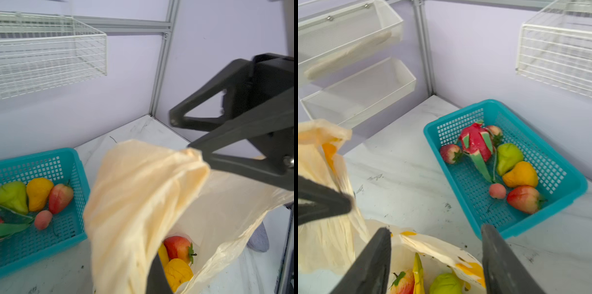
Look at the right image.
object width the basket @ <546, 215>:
26.4 centimetres
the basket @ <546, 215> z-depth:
36.0 centimetres
